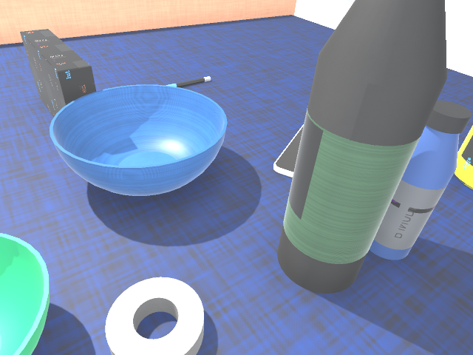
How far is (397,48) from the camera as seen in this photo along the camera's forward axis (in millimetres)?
177

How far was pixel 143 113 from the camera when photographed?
1.480 ft

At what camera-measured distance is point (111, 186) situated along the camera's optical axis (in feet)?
1.05

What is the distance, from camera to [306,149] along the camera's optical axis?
23.7 centimetres

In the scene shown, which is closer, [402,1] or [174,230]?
[402,1]

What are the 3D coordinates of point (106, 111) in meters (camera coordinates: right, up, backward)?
(-0.164, 0.083, -0.429)

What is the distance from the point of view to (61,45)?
17.53 inches

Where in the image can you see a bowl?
(140, 137)

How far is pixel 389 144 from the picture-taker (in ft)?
0.67

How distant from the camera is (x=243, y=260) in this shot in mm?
316

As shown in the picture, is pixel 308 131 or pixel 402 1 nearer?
pixel 402 1

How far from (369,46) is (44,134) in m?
0.43

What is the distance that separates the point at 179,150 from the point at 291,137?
0.17 metres

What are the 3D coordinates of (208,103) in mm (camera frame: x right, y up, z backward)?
(-34, 91, -421)

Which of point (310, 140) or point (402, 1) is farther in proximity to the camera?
point (310, 140)

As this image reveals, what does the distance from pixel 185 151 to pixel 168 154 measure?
0.02 meters

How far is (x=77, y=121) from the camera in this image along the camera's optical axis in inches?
15.64

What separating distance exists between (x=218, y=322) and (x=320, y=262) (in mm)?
93
